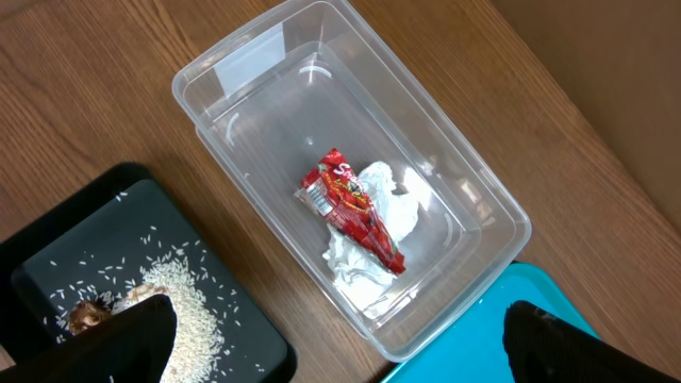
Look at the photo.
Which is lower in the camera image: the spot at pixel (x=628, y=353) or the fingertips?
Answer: the spot at pixel (x=628, y=353)
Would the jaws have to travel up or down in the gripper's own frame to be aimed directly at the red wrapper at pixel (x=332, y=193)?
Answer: down
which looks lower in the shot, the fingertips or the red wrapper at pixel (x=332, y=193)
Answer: the fingertips
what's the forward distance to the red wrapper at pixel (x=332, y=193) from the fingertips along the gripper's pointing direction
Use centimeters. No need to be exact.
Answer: around 23 centimeters
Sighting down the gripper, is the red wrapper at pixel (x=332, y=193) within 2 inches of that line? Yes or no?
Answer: no
